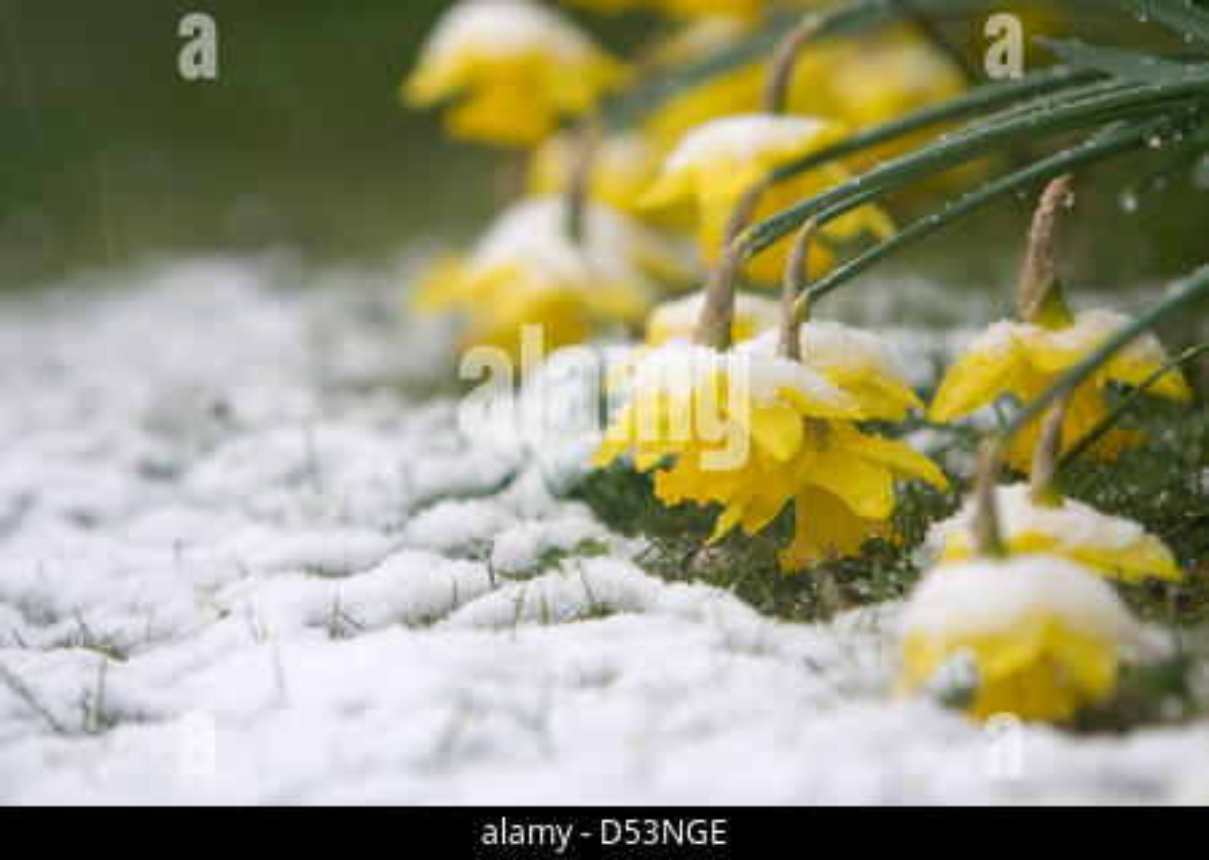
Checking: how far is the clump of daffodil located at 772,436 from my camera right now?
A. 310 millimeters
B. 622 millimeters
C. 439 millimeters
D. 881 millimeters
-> B. 622 millimeters
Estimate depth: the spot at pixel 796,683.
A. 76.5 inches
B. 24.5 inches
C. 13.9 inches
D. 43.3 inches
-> B. 24.5 inches
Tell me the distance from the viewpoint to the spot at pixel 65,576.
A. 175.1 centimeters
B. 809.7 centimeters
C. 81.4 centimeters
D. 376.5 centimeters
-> C. 81.4 centimeters
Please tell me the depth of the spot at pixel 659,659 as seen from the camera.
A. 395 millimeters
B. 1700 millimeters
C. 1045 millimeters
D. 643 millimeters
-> D. 643 millimeters
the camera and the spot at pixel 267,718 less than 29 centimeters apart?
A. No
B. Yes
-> A. No
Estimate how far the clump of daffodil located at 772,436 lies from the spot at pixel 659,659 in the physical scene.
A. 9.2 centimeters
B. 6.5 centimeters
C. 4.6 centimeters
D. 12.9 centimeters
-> A. 9.2 centimeters
